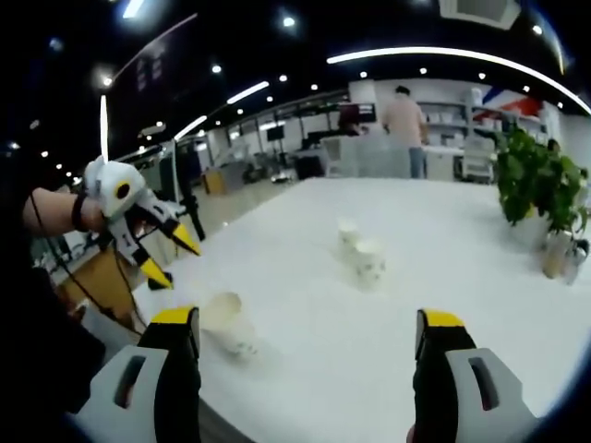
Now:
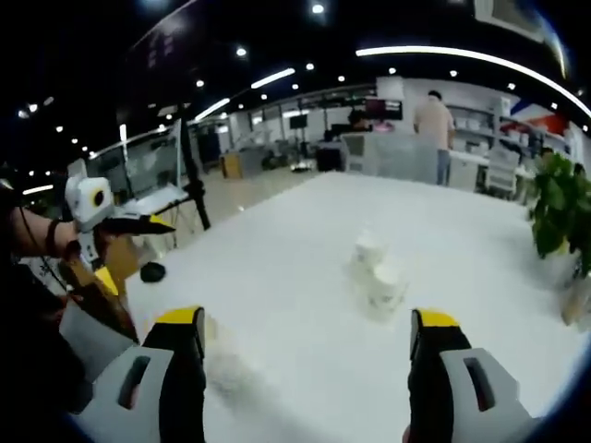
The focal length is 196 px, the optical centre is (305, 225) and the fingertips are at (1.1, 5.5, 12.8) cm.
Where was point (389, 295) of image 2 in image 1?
[371, 263]
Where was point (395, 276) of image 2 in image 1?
[374, 248]
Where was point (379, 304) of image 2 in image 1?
[364, 273]
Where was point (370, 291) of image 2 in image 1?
[356, 265]
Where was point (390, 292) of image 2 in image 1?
[371, 260]
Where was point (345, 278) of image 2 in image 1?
[333, 263]
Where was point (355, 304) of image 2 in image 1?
[345, 280]
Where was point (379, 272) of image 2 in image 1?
[361, 246]
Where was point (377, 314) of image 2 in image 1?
[364, 283]
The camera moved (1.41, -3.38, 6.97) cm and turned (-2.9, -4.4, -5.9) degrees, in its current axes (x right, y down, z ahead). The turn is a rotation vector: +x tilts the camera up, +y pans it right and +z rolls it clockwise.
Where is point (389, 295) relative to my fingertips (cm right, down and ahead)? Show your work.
Match in image 1: (371, 263)
Lens distortion: too large to triangulate
Estimated depth: about 24.4 cm
Right of the camera: about 11.7 cm
Down from the camera: about 9.9 cm
From the fingertips = (right, down, depth) - fingertips = (11.7, 9.9, 24.4) - (1.1, 5.5, 12.8) = (10.6, 4.4, 11.6) cm
Between the fingers? no
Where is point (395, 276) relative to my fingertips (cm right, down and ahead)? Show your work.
Match in image 1: (374, 248)
Lens distortion: too large to triangulate
Estimated depth: about 24.6 cm
Right of the camera: about 12.6 cm
Down from the camera: about 7.1 cm
From the fingertips = (right, down, depth) - fingertips = (12.6, 7.1, 24.6) - (1.1, 5.5, 12.8) = (11.5, 1.6, 11.8) cm
Between the fingers? no
